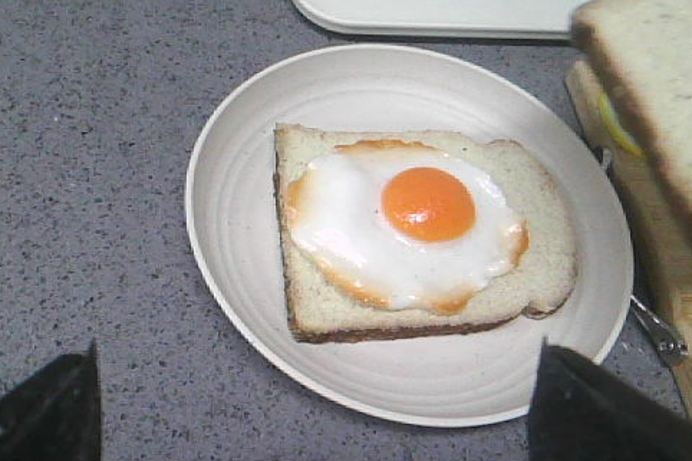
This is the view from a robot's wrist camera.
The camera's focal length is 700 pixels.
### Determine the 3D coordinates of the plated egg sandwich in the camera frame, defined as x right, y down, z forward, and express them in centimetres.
(4.3, -0.1, 30.3)

